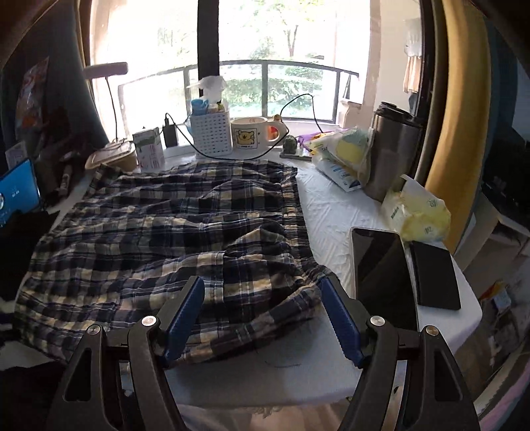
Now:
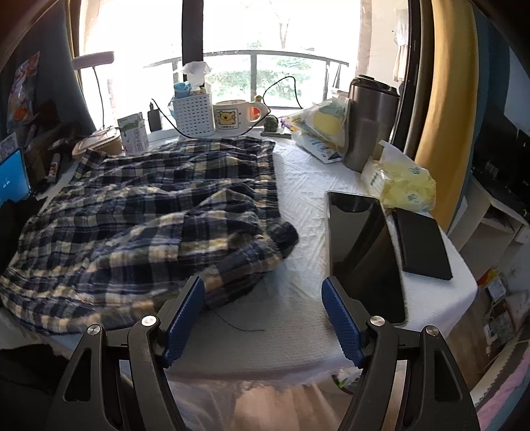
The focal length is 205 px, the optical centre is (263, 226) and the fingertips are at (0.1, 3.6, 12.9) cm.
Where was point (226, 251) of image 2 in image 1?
[271, 291]
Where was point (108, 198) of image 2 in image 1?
[131, 226]
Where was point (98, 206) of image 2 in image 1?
[121, 234]
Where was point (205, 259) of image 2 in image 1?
[251, 299]
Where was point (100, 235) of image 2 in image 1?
[124, 264]
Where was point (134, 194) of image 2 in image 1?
[160, 224]
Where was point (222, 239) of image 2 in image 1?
[265, 280]
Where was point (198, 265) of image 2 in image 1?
[244, 305]
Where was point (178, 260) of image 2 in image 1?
[224, 301]
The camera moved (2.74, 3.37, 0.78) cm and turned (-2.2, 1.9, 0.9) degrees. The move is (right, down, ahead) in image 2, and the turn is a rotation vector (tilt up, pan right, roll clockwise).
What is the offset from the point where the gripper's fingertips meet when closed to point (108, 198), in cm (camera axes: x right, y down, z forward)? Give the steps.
Match in image 1: (131, 226)
Lens distortion: too large to triangulate
Estimated depth ≈ 22.5 cm
Right of the camera ≈ -21.7 cm
Down from the camera ≈ -4.0 cm
From the fingertips = (right, down, depth) − fingertips = (-21.7, -4.0, 22.5) − (0.1, 3.6, 12.9) = (-21.8, -7.6, 9.6) cm
Between the fingers? no
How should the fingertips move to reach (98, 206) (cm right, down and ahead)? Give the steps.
Match in image 1: (121, 234)
Lens distortion: too large to triangulate
Estimated depth ≈ 21.8 cm
Right of the camera ≈ -23.1 cm
Down from the camera ≈ -2.9 cm
From the fingertips = (right, down, depth) − fingertips = (-23.1, -2.9, 21.8) − (0.1, 3.6, 12.9) = (-23.2, -6.5, 8.9) cm
Between the fingers? no
